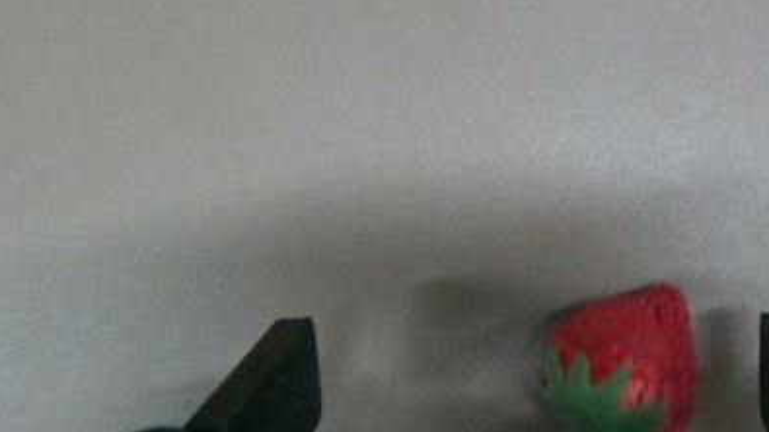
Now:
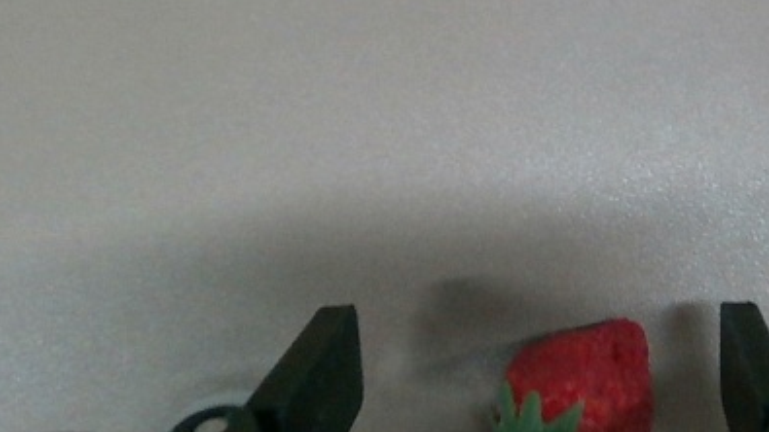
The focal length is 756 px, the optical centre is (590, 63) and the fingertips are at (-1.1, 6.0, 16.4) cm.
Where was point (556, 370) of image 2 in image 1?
[602, 333]
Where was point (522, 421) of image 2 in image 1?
[570, 383]
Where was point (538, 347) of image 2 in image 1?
[581, 313]
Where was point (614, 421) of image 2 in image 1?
[660, 382]
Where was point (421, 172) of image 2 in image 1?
[458, 146]
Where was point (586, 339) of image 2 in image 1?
[629, 303]
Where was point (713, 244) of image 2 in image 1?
[749, 208]
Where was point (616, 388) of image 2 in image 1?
[661, 350]
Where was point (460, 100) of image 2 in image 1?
[493, 74]
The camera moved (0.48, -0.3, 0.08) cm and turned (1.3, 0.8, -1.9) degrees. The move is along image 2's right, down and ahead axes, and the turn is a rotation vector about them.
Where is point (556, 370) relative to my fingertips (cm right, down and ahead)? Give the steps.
In image 1: (602, 333)
Lens distortion: small
With the camera's turn undone = (602, 333) rotated by (-1.3, -0.8, 1.9) degrees = (582, 353)
Shift in x = 582 - 556 = 26 px
Pixels from centre = 582 - 590 = -8 px
Depth = (focal length * move right - pixels from centre * move ahead) / shift = (756 * 0.48 - (-8) * 0.08) / 26 = (362.88 - (-0.64)) / 26 = 363.52 / 26 = 14.0 cm
Right of the camera = (x - centre x) * depth / focal length = (556 - 590) * 14.0 / 756 = -0.6 cm
Down from the camera = (y - centre y) * depth / focal length = (370 - 63) * 14.0 / 756 = 5.7 cm
From the fingertips = (right, down, depth) - fingertips = (-0.6, 5.7, 14.0) - (-1.1, 6.0, 16.4) = (0.5, -0.3, -2.4) cm
Would closing now pinch that exact spot? yes
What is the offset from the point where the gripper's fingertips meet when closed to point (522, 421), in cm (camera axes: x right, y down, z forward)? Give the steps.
In image 1: (570, 383)
Lens distortion: small
With the camera's turn undone = (570, 383) rotated by (-1.3, -0.8, 1.9) degrees = (548, 403)
Shift in x = 548 - 522 = 26 px
Pixels from centre = 548 - 590 = -42 px
Depth = (focal length * move right - pixels from centre * move ahead) / shift = (756 * 0.48 - (-42) * 0.08) / 26 = (362.88 - (-3.36)) / 26 = 366.24 / 26 = 14.1 cm
Right of the camera = (x - centre x) * depth / focal length = (522 - 590) * 14.1 / 756 = -1.3 cm
Down from the camera = (y - centre y) * depth / focal length = (421 - 63) * 14.1 / 756 = 6.7 cm
From the fingertips = (right, down, depth) - fingertips = (-1.3, 6.7, 14.1) - (-1.1, 6.0, 16.4) = (-0.2, 0.7, -2.3) cm
Would closing now pinch that exact spot? yes
